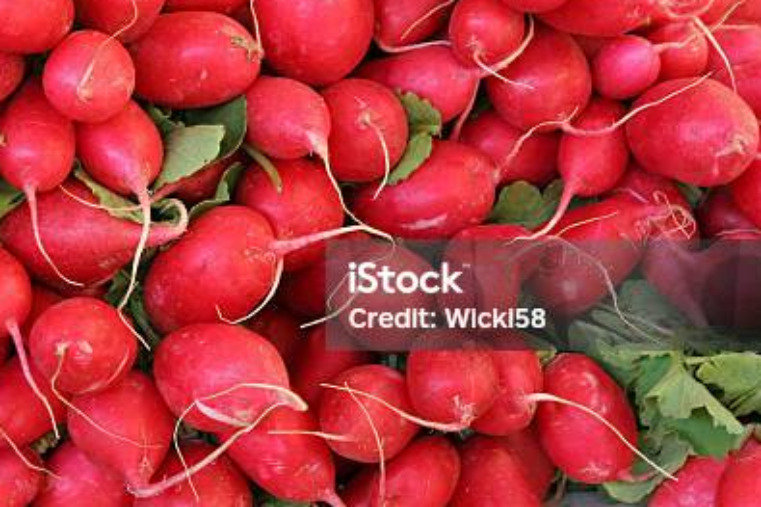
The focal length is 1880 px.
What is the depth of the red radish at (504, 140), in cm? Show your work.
Edge pixels: (460, 137), (556, 171)
True size ≈ 3.1 cm
Apparent size = √((556 - 460)² + (171 - 137)²) = 102 px
Depth = focal length · true size / apparent size = 1880 · 3.1 / 102 = 57.1 cm
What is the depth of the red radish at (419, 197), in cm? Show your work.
Edge pixels: (372, 226), (484, 155)
True size ≈ 3.9 cm
Apparent size = √((484 - 372)² + (226 - 155)²) = 133 px
Depth = focal length · true size / apparent size = 1880 · 3.9 / 133 = 55.1 cm
